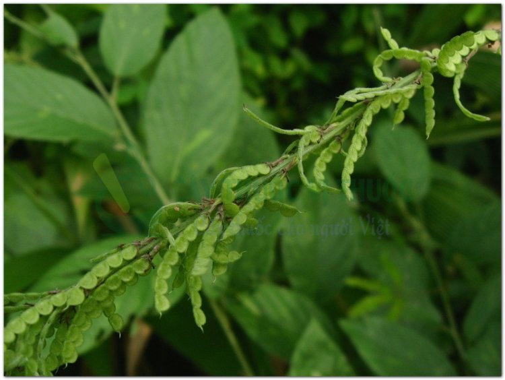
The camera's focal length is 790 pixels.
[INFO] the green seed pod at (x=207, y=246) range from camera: 17.2 cm
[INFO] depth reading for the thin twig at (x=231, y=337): 31.2 cm
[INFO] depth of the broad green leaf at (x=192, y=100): 31.4 cm
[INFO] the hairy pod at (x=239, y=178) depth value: 17.3 cm
